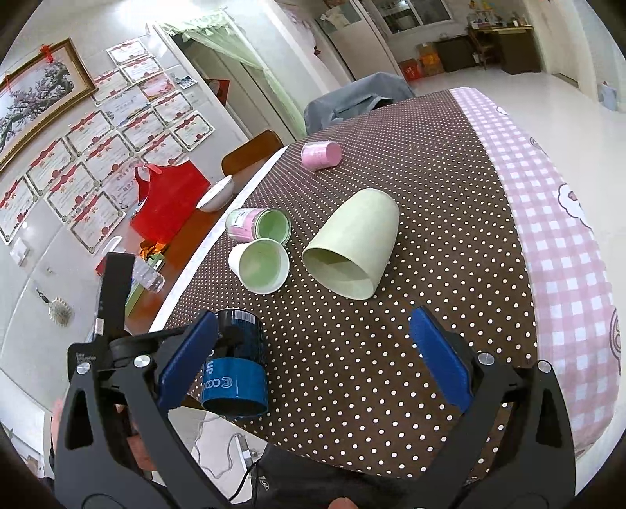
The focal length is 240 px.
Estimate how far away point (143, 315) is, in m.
0.56
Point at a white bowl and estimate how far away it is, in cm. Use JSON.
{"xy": [218, 195], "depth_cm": 74.3}
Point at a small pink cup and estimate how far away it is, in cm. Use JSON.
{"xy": [318, 154], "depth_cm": 48.3}
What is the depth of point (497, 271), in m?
0.17
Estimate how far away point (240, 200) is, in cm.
70.0
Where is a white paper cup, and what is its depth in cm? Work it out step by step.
Pixel: (259, 262)
Endpoints: (253, 240), (267, 294)
Span in the image = √((267 - 253)² + (294 - 240)²) = 56 px
Physical span ≈ 7.3 cm
Depth = focal length × physical span / span in the image = 240 × 7.3 / 56 = 31.3 cm
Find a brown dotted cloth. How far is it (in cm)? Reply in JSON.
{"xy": [355, 400], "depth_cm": 16.8}
